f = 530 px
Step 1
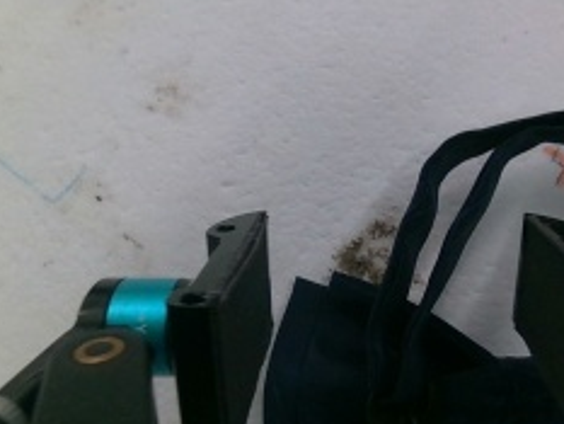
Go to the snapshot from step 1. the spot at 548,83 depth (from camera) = 13.5 cm
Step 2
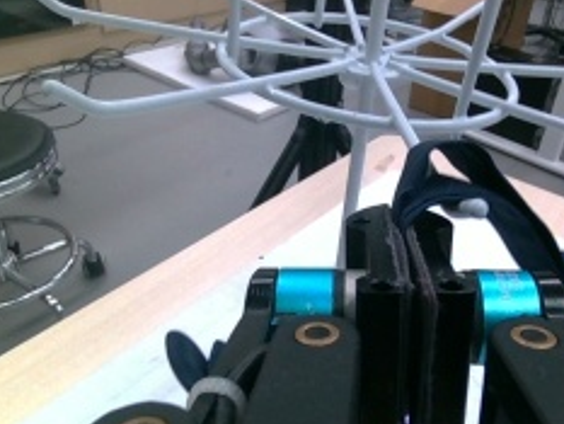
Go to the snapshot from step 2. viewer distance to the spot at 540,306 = 7.9 cm
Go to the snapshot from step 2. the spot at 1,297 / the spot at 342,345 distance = 132.3 cm
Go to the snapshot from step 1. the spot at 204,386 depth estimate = 7.4 cm
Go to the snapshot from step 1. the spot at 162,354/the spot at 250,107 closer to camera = the spot at 162,354
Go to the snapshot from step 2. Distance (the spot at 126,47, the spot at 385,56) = 277.6 cm
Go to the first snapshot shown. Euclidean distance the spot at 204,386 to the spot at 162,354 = 0.8 cm
